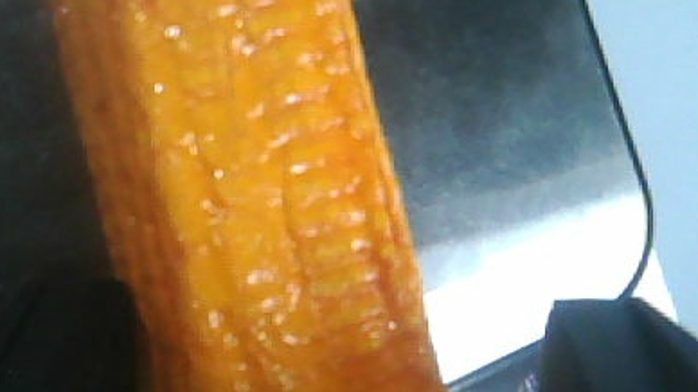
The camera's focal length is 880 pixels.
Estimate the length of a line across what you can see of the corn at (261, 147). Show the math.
True span ≈ 3.9 cm
Endpoints: (96, 189), (377, 118)
Span in the image = √((377 - 96)² + (189 - 118)²) = 290 px
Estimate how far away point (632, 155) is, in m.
0.177
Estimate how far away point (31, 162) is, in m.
0.137
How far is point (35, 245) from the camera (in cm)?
13.6
